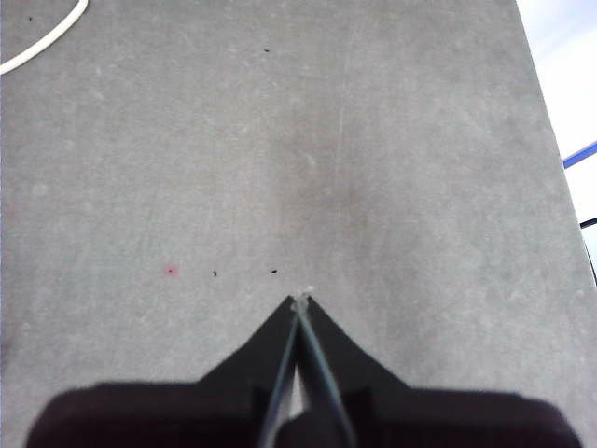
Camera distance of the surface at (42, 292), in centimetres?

Around 32.4 cm.

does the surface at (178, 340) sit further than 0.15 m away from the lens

yes

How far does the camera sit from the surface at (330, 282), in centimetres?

Estimated at 39.6 cm.

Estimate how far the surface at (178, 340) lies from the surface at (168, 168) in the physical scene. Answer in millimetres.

Approximately 153 mm.

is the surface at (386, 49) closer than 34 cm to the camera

no

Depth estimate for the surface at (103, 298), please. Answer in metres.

It's roughly 0.335 m from the lens.

